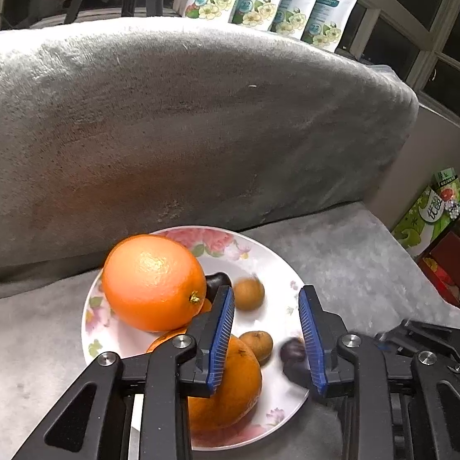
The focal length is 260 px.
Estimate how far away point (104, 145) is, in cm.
12.3
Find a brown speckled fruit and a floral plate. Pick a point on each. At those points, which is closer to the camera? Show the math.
Brown speckled fruit: at (249, 291), depth ≈ 19.3 cm
Floral plate: at (221, 250), depth ≈ 22.4 cm
Compare the depths: 19.3 < 22.4
Closer to the camera: brown speckled fruit
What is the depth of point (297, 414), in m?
0.16
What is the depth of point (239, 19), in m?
0.27
